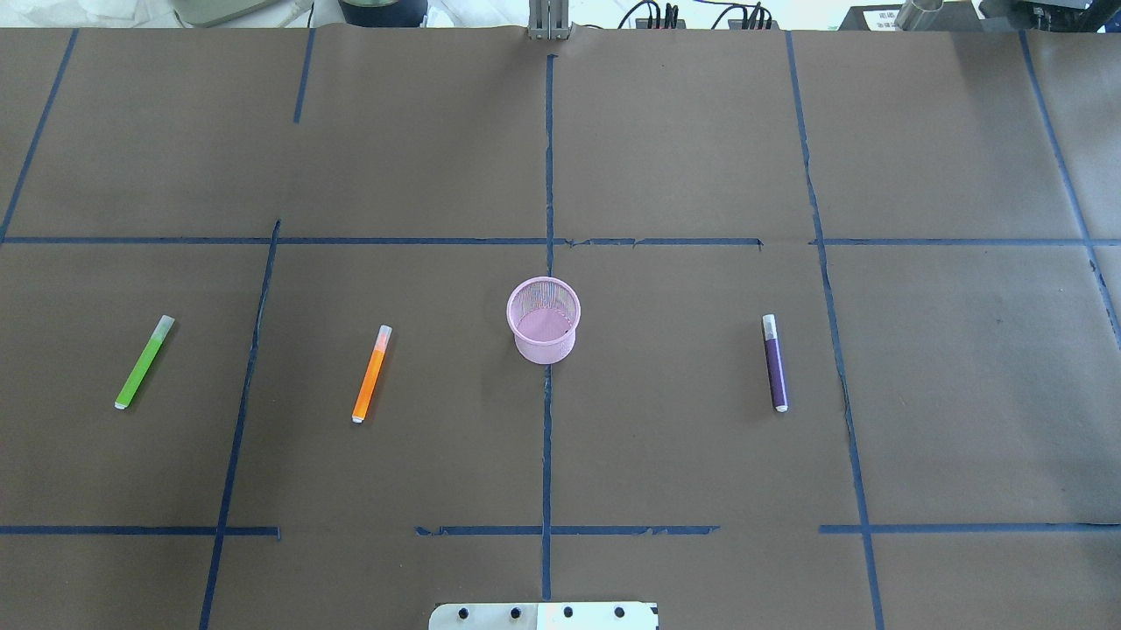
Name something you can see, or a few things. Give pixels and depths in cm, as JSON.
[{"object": "purple highlighter pen", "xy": [776, 372], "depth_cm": 82.4}, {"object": "aluminium frame post", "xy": [548, 19], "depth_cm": 99.0}, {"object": "blue pot with lid", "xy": [370, 13], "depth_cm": 109.9}, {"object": "steel cup", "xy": [911, 17], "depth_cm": 108.1}]
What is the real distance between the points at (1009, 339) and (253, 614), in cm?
103.8
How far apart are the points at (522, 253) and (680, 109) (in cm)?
35.6
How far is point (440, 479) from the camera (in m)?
0.78
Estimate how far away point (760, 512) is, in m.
0.77
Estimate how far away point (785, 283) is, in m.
0.88
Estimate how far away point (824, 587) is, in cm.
73.5
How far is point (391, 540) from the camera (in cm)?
75.0
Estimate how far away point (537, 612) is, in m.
0.70
